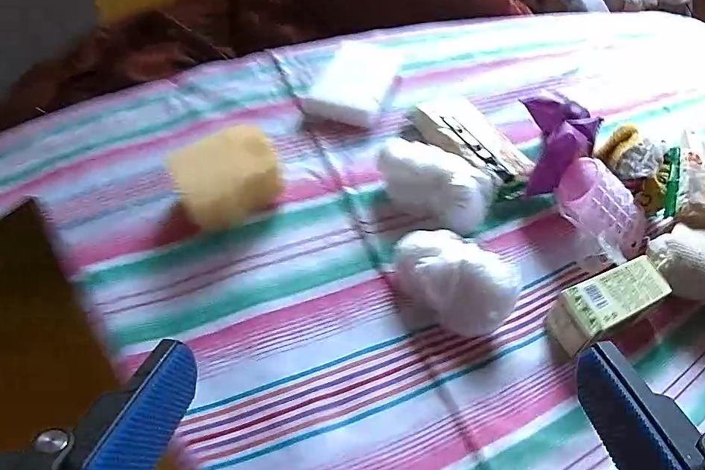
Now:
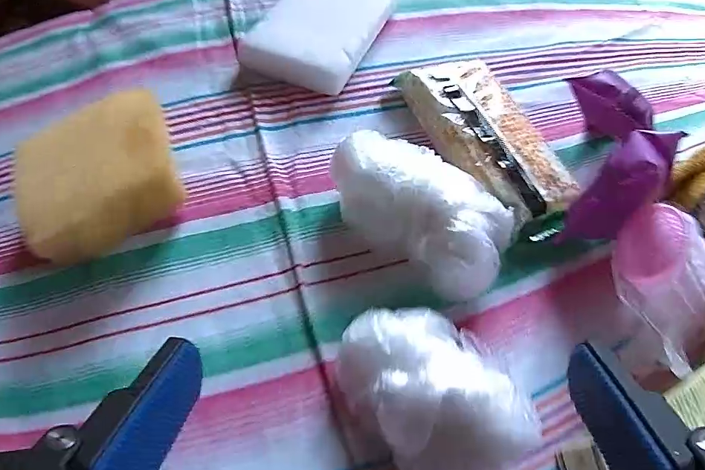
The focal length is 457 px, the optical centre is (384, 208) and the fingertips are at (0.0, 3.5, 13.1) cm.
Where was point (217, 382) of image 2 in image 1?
[318, 290]
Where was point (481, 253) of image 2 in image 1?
[473, 197]
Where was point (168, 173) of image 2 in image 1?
[276, 170]
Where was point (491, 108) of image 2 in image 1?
[474, 126]
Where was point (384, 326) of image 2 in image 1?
[420, 238]
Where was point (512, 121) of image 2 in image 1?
[489, 132]
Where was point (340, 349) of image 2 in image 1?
[394, 260]
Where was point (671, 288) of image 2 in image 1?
[595, 206]
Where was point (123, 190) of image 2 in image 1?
[251, 177]
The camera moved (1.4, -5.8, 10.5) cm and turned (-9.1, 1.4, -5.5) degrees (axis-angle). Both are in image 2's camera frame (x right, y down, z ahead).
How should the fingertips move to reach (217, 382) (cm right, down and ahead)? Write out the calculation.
Same point in image 1: (318, 290)
Lens distortion: too large to triangulate
Depth by eye ≈ 14.2 cm
Right of the camera ≈ -5.8 cm
Down from the camera ≈ 6.0 cm
Offset = (right, down, depth) − fingertips = (-5.8, 6.0, 14.2) − (0.0, 3.5, 13.1) = (-5.8, 2.5, 1.1) cm
If I closed now, would that point be between the fingertips? no
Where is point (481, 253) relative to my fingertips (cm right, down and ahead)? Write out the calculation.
Same point in image 1: (473, 197)
Lens distortion: small
Without the rotation = (473, 197) rotated by (9.1, -1.4, 5.5) degrees = (467, 132)
Disparity in y = 132 − 253 = -121 px
Pixels from centre = 132 − 208 = -76 px
Depth = (focal length × move down − pixels from centre × move ahead) / disparity = (457 × (-5.8) − (-76) × 10.5) / (-121) = (-2650.6 − (-798)) / (-121) = -1852.6 / (-121) = 15.3 cm
Right of the camera = (x − centre x) × depth / focal length = (481 − 384) × 15.3 / 457 = 3.2 cm
Down from the camera = (y − centre y) × depth / focal length = (253 − 208) × 15.3 / 457 = 1.5 cm
Offset = (right, down, depth) − fingertips = (3.2, 1.5, 15.3) − (0.0, 3.5, 13.1) = (3.2, -2.0, 2.2) cm
If I closed now, would that point be between the fingertips? no
